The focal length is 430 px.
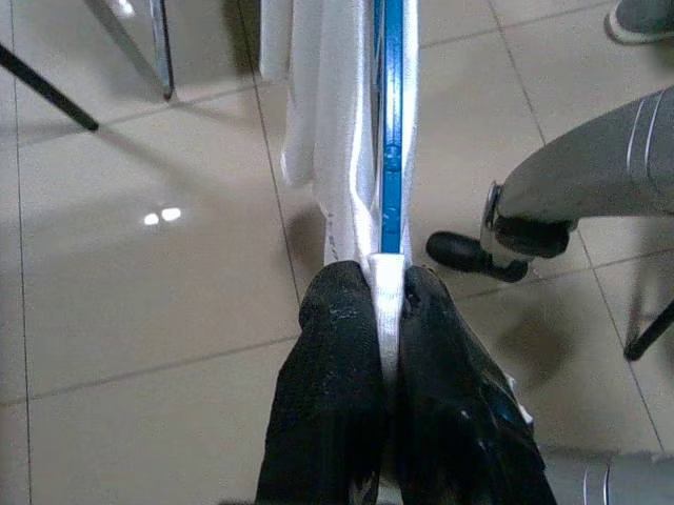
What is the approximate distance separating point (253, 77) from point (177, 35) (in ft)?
0.699

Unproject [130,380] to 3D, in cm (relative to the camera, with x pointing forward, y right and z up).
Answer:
(80.7, -40.1, -23.7)

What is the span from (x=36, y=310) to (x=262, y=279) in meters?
0.461

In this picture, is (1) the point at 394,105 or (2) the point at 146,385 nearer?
(1) the point at 394,105

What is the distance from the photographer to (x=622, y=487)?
31.3cm

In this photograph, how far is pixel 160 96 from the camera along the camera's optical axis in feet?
3.039

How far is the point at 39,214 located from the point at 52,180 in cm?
7.6

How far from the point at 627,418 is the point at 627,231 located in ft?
1.167

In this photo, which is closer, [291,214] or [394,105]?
[394,105]

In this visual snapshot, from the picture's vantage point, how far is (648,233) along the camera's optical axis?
33.37 inches

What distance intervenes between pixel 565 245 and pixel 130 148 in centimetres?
85.1

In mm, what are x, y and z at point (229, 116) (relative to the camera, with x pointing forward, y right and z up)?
(911, -240, 300)

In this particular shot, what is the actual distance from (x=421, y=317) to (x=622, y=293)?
0.923 metres

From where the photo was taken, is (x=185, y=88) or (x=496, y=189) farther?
(x=185, y=88)

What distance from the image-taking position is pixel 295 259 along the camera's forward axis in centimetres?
84.4

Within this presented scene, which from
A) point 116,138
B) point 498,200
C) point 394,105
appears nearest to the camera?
point 394,105

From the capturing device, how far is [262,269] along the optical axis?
0.841 metres

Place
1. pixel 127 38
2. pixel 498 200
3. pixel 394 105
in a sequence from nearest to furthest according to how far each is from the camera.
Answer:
1. pixel 394 105
2. pixel 498 200
3. pixel 127 38

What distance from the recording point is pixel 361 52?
0.332 feet

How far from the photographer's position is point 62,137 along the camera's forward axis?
3.021 feet

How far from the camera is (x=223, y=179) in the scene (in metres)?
0.880

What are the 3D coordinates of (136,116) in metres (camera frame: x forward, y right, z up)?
(0.921, -0.446, 0.305)

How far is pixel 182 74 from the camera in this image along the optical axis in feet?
3.074
